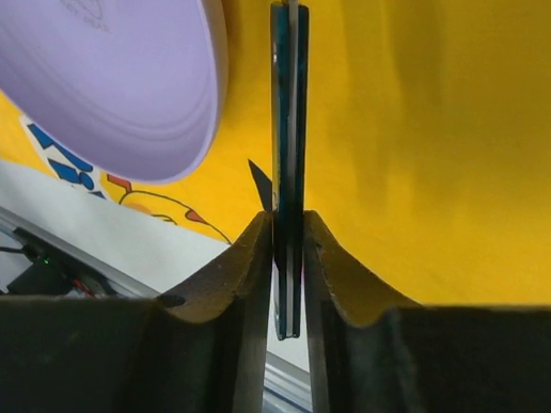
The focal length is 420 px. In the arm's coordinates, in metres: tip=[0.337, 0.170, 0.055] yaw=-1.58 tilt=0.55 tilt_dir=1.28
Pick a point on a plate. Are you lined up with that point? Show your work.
Plate: at (90, 15)
Where the gripper would land: (334, 157)
Offset right in the picture ≈ -0.127 m
Offset up in the picture ≈ 0.035 m
Picture right, in the arm's axes = (cos(yaw), sin(yaw)) = (cos(-1.58), sin(-1.58)) = (-0.009, -1.000)
Picture up, in the arm's axes = (-sin(yaw), cos(yaw)) = (1.000, -0.009)
Move = offset right × picture right + offset up × picture up = -0.127 × (-0.009, -1.000) + 0.035 × (1.000, -0.009) = (0.036, 0.127) m
New position = tip + move = (0.337, 0.170) + (0.036, 0.127) = (0.373, 0.297) m
Distance to move = √(0.036² + 0.127²) = 0.132 m
Lined up (within 0.02 m)? 0.132 ≥ 0.02, so no
